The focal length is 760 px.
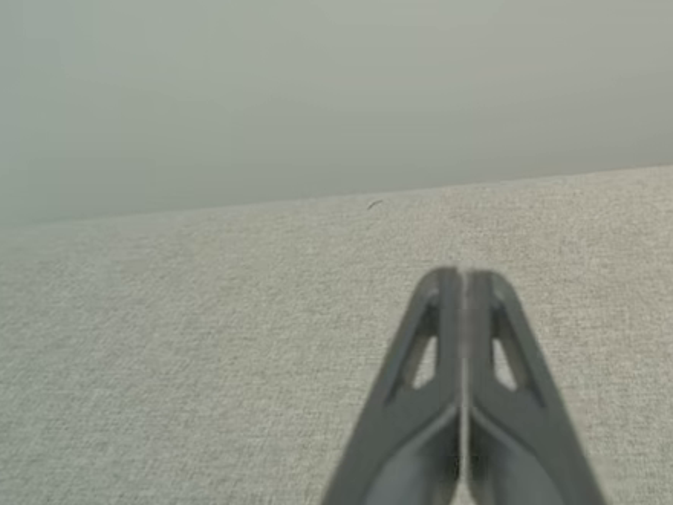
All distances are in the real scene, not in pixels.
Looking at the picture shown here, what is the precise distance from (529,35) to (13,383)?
451 mm

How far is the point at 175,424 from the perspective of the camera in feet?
1.032

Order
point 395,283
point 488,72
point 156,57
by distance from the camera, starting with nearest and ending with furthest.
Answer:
point 395,283, point 488,72, point 156,57

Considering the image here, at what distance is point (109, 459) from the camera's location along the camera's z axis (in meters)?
0.307

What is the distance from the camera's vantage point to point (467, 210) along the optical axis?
1.397ft

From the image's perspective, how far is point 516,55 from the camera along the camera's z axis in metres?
0.612

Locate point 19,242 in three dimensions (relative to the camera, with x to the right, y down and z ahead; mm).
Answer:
(-209, -7, 530)

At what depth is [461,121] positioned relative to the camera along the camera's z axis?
662 millimetres

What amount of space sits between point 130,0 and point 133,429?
0.491 metres

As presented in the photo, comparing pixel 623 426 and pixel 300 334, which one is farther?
pixel 300 334

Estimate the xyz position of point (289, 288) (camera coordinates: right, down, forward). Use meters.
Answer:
(-0.023, 0.018, 0.386)

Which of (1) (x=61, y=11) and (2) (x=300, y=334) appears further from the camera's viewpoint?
(1) (x=61, y=11)

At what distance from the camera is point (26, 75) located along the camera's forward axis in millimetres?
781

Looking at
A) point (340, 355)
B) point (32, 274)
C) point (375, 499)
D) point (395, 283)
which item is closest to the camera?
point (375, 499)

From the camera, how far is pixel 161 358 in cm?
35.7

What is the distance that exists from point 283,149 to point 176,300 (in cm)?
36.1

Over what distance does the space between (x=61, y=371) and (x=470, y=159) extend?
42.3cm

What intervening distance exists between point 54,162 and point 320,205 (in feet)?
1.516

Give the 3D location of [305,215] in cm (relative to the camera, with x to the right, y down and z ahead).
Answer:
(-1.8, -2.3, 46.8)

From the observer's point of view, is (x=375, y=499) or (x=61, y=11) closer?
(x=375, y=499)

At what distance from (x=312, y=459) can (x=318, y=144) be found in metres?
0.478

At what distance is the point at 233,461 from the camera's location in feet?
0.947

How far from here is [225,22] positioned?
0.678 m
